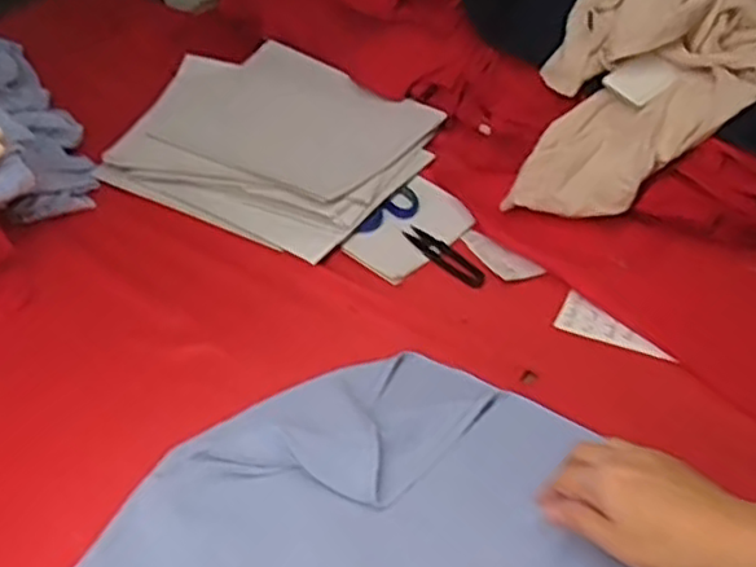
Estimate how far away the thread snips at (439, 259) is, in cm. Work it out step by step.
Edges: (403, 231), (485, 281)
Physical span ≈ 9.1 cm
Span in pixels = √((485 - 403)² + (281 - 231)²) = 96 px
Focal length ≈ 780 px
Distance from the camera = focal length · physical span / span in pixels = 780 · 9.1 / 96 = 73.9 cm
